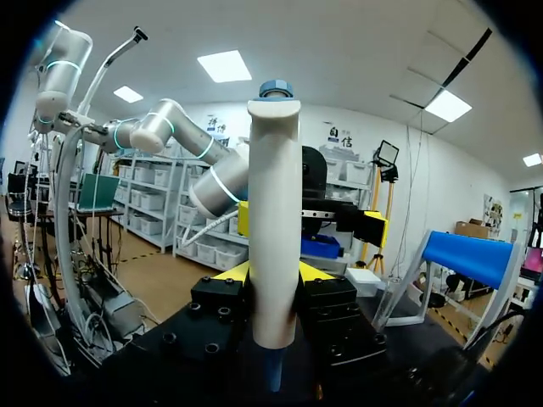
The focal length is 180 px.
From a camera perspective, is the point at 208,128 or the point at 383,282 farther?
the point at 208,128

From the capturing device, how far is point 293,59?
5.178ft

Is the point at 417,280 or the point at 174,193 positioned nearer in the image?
the point at 417,280

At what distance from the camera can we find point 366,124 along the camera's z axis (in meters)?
2.314

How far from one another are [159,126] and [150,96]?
337.9cm

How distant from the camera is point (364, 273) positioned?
566 mm

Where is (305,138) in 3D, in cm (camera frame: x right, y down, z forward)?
(44.1, -86.7, 246.8)

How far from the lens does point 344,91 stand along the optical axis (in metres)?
1.979

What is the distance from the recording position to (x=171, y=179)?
2194mm

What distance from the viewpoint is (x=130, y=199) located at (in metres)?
2.503

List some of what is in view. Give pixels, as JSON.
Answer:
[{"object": "pipette", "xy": [273, 213]}]

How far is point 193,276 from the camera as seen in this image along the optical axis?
5.891 ft

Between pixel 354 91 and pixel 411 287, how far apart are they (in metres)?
2.741

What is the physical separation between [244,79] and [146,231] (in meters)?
2.798

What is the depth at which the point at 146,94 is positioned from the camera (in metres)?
2.355

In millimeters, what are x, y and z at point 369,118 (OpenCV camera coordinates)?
(1465, -1251, 2311)

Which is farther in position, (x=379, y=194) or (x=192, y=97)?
(x=192, y=97)

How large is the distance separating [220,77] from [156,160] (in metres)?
1.581
